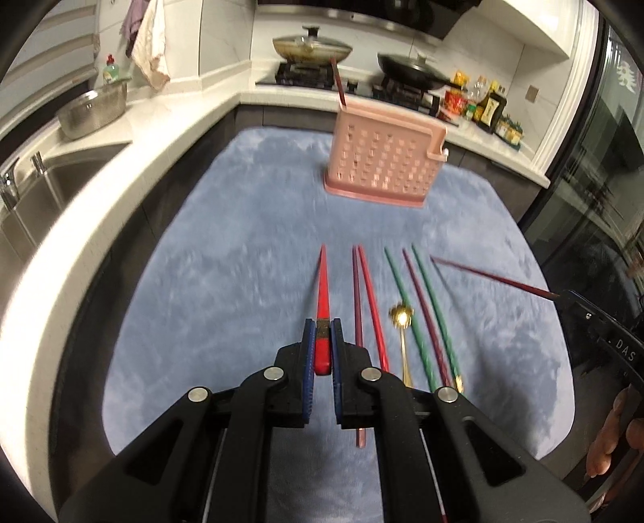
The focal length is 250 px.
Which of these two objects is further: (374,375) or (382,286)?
(382,286)

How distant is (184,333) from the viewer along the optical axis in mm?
221

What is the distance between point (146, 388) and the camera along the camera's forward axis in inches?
6.92

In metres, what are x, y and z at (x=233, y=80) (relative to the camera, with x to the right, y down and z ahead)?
(-0.330, -0.671, 0.696)

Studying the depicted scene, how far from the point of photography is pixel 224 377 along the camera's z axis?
0.667ft

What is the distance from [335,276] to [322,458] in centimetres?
20.2

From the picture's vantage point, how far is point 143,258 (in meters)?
0.34

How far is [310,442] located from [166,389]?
0.15m

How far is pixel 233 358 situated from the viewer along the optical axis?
217 millimetres

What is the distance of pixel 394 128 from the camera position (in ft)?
0.98

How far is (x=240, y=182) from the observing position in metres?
0.38

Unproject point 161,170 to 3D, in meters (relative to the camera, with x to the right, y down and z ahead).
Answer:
(-0.270, -0.153, 0.331)

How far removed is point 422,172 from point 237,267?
1.026 feet

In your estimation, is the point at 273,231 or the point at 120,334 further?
the point at 273,231

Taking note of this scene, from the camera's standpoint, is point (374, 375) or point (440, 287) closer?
point (374, 375)

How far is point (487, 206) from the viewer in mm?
483

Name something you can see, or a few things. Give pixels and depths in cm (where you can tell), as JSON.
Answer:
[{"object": "blue mat", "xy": [226, 257], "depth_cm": 28.8}, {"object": "dark glass door", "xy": [595, 181]}, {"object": "gold spoon", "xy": [401, 322], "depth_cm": 26.3}, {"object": "white counter", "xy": [121, 173], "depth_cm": 27.0}, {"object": "pink perforated utensil holder", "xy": [382, 160], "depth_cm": 34.5}, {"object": "sink", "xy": [36, 200]}]

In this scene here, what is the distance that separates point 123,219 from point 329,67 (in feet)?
3.03
